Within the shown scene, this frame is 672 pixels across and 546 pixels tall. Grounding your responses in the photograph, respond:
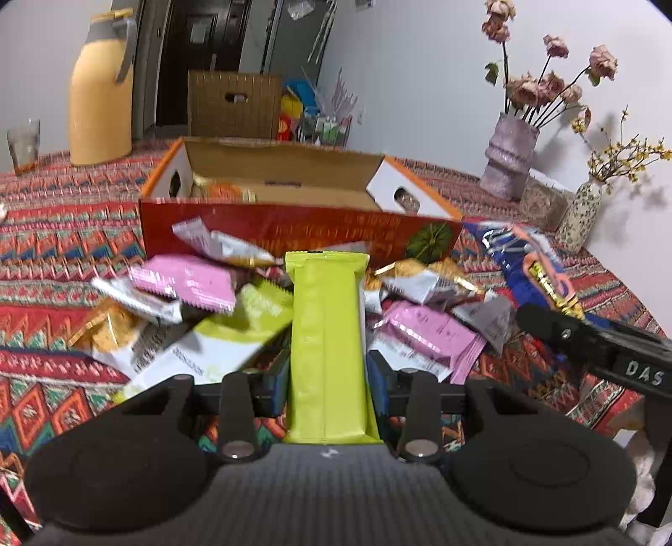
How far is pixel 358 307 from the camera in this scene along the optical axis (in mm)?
163

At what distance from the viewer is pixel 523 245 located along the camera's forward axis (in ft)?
0.592

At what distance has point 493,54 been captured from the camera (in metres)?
0.828

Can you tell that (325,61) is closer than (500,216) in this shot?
No

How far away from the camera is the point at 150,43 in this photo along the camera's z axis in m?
2.639

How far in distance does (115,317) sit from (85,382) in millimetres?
51

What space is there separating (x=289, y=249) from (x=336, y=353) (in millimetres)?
162

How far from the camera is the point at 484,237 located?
19.7 centimetres

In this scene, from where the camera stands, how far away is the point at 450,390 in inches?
3.83

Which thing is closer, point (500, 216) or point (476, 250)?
point (476, 250)

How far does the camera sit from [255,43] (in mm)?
3523

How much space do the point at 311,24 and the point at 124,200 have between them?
3.019 metres

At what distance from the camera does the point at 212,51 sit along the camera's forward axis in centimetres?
341.0

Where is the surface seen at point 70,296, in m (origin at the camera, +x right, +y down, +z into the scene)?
(-0.226, 0.013, 0.202)

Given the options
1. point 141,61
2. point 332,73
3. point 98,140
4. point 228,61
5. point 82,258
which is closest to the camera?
point 82,258

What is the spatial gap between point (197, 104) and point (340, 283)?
1.136m

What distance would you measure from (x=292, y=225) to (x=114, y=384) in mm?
191

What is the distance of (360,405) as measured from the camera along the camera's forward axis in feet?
0.401

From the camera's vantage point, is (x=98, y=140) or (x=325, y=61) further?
(x=325, y=61)

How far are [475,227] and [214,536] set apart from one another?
22.0 centimetres

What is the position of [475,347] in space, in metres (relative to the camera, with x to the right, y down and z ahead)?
(0.119, 0.055, 0.236)

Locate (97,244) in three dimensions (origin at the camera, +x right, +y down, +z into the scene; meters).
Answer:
(-0.250, -0.039, 0.266)

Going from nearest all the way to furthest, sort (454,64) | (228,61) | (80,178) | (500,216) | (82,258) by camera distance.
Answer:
(82,258), (80,178), (500,216), (454,64), (228,61)
